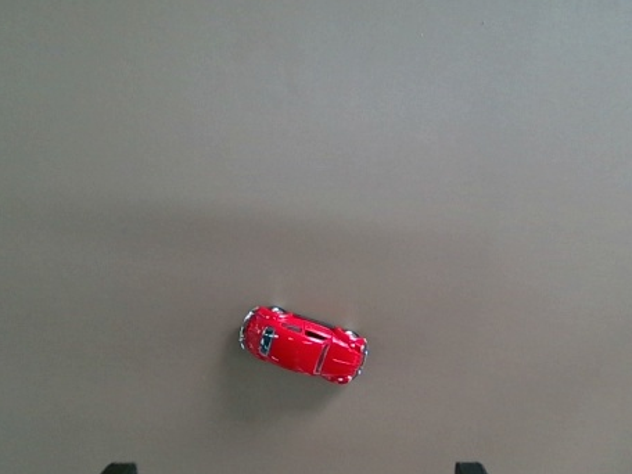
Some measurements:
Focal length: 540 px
### Determine the distance from the surface at [115, 18] to the surface at [257, 212].
Around 187 mm

### Between the surface at [185, 264] and the surface at [613, 304], what's the distance?
Around 388 mm

### Find the toy. Give the pixel, then the depth in mm.
[302, 343], 450 mm

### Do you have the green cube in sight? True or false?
False

